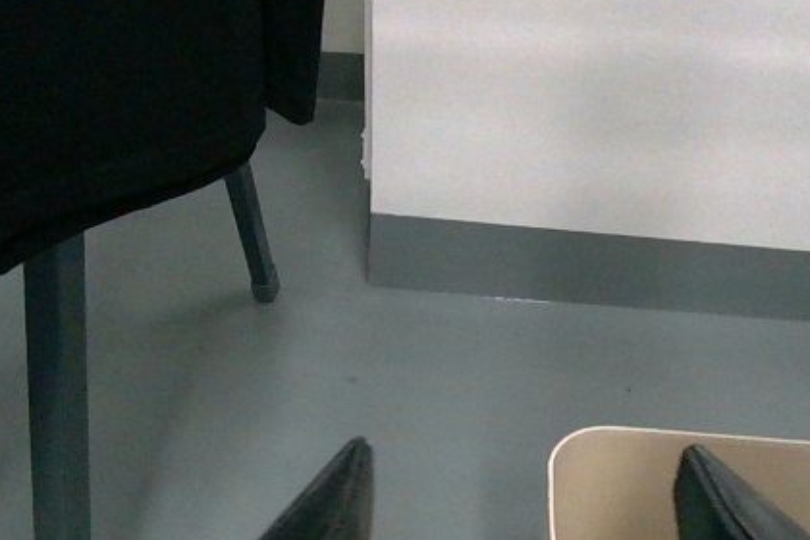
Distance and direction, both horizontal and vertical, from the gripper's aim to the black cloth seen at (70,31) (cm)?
left: 17.5; up: 1.0
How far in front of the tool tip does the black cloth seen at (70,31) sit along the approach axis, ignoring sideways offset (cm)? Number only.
27.8
